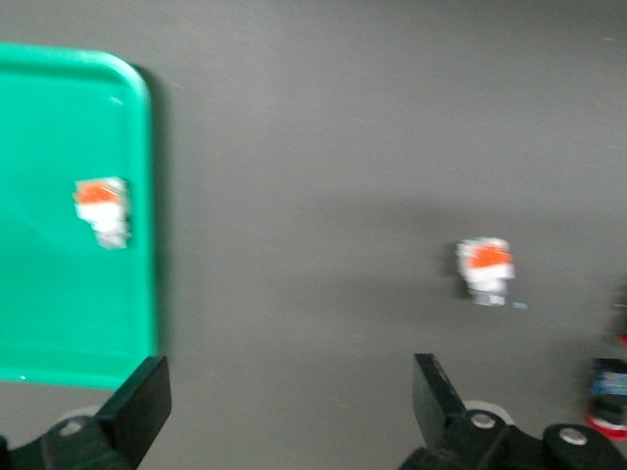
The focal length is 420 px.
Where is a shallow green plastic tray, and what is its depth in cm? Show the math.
Location: (34, 175)
Edge pixels: (64, 49), (64, 384)
Span in pixels = 384 - 49 = 335 px
Actual span ~ 33.5 cm
Depth = focal length * actual span / span in pixels = 420 * 33.5 / 335 = 42.0 cm
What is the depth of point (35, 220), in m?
0.423
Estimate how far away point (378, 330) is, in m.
0.444
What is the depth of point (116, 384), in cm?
43.7
